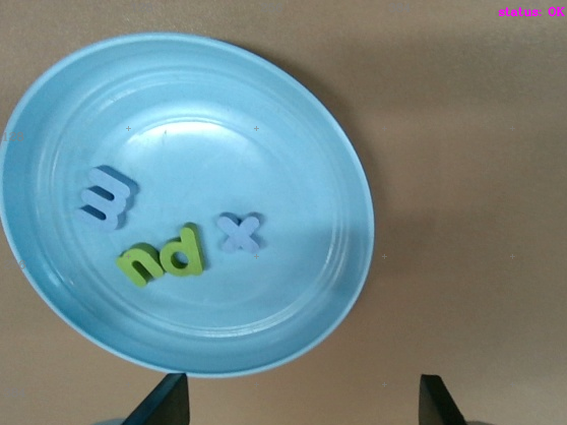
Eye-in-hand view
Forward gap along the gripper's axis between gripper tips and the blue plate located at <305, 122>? Still 4.9 cm.
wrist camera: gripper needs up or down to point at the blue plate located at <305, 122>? That's a move up.
